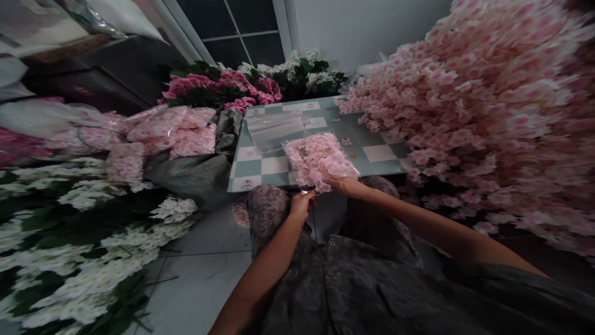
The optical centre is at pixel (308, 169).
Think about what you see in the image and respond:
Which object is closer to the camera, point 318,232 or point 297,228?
point 297,228

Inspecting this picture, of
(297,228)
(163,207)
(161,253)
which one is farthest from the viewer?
(161,253)

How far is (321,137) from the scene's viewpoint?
547mm

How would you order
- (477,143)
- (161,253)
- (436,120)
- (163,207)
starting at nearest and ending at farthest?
1. (477,143)
2. (436,120)
3. (163,207)
4. (161,253)

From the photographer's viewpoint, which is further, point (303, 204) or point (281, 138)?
point (281, 138)

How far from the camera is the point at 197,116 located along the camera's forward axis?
0.68 metres

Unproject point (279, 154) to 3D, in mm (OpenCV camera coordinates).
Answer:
(-120, -83, 615)

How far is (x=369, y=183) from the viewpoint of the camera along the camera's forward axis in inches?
18.76

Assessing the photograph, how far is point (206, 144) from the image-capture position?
66.4 cm

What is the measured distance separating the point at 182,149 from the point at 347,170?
0.72m

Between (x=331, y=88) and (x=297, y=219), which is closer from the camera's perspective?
(x=297, y=219)

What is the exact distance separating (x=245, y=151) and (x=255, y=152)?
1.65 inches

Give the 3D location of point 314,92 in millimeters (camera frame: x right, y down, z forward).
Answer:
(47, -776, 1120)

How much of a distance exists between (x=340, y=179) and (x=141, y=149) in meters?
0.83

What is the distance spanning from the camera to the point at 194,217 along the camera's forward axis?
0.89 meters

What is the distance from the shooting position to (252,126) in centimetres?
71.2

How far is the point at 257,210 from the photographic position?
40.3 centimetres

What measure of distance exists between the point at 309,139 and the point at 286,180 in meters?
0.22

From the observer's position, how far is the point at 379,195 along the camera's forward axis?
0.37m

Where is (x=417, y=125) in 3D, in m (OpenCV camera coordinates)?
(0.427, -0.226, 0.576)

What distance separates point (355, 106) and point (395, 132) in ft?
0.89

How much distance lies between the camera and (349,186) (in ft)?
1.30

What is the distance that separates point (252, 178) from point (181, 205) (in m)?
0.48
